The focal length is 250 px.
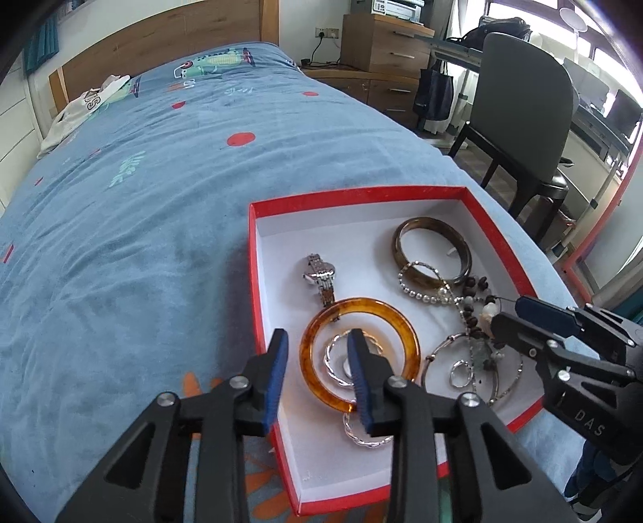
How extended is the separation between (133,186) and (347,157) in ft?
0.960

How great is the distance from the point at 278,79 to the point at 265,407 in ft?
2.788

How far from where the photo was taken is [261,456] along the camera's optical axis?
0.371ft

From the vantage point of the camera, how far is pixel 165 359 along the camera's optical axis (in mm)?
138

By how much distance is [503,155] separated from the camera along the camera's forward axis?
603 millimetres

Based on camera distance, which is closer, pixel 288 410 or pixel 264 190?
pixel 288 410

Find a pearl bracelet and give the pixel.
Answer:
(418, 296)

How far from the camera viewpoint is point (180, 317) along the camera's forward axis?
157mm

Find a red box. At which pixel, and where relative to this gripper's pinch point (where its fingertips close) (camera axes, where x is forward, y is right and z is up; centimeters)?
(362, 195), offset (6.4, 3.6, 9.7)

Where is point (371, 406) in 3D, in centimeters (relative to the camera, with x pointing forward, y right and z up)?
(7.1, 1.7, -4.4)

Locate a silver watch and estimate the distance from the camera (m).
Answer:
(320,274), 0.176 m

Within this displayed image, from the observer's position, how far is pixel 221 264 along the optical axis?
18.7 cm

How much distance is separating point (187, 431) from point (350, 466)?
0.352 feet

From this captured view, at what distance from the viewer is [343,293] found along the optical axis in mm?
181

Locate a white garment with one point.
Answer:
(84, 109)

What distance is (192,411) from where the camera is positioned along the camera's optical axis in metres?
0.065

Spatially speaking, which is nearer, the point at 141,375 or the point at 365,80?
the point at 141,375

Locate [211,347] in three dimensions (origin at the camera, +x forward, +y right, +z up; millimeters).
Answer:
(147, -70, -50)

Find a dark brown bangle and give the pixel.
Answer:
(432, 225)

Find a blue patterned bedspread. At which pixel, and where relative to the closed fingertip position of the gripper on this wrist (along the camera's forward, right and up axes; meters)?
[141, 241], offset (0.066, -0.174, 0.063)

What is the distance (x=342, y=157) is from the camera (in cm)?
28.0

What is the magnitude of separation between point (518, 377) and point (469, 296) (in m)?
0.085
